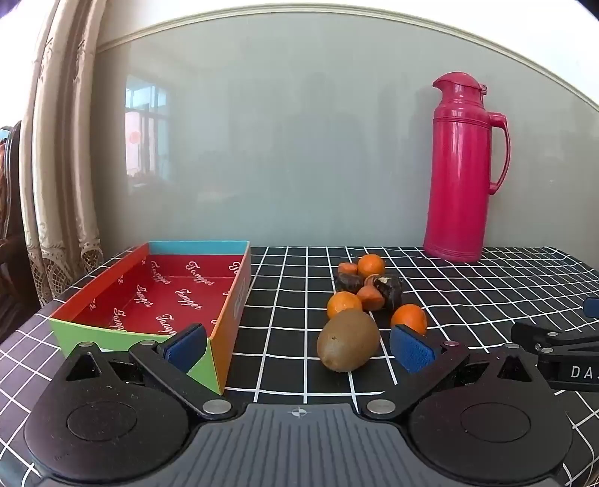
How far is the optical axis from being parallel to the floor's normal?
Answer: 73°
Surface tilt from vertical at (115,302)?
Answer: 3°
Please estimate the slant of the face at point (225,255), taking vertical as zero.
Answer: 4°
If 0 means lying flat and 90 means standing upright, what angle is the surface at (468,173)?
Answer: 89°
